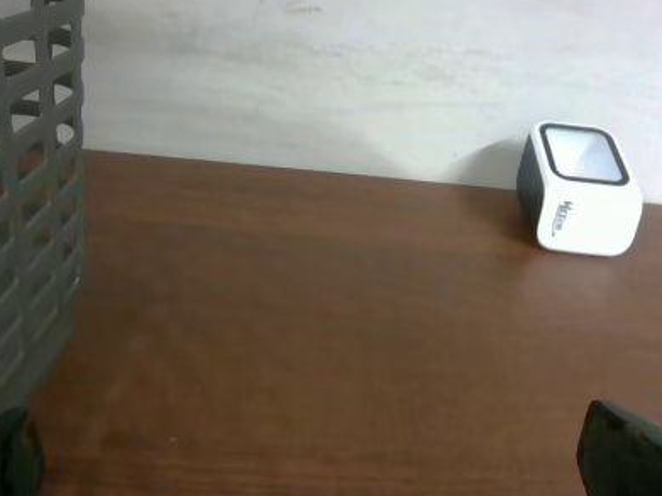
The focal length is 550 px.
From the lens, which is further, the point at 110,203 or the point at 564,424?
the point at 110,203

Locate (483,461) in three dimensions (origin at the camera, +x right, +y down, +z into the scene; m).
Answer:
(0.084, 0.118, 0.308)

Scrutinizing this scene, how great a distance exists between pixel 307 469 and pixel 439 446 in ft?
0.254

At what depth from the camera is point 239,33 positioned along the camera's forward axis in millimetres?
557

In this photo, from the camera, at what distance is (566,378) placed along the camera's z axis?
373 mm

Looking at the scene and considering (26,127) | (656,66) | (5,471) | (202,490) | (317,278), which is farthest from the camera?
(656,66)

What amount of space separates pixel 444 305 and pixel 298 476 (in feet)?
0.632

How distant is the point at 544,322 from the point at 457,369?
0.324 ft

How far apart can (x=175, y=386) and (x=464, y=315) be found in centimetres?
21.9

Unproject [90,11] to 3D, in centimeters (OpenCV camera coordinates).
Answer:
(-24.6, -24.2, 54.7)

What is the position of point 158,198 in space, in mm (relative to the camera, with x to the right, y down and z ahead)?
(-168, -48, 529)

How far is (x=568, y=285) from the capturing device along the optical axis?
0.474 meters

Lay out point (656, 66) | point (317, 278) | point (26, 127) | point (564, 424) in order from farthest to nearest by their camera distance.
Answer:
point (656, 66)
point (317, 278)
point (564, 424)
point (26, 127)

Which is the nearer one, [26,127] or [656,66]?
[26,127]

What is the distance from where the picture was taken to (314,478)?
288mm

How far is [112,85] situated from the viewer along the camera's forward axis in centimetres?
58.5

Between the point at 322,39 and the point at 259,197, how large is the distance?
0.174 meters

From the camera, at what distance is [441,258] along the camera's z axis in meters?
0.490

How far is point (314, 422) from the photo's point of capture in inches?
12.54

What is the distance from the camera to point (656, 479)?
7.7cm

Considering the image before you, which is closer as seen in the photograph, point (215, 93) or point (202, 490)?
point (202, 490)

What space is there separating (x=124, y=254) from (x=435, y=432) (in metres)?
0.279

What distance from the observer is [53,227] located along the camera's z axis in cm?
28.2
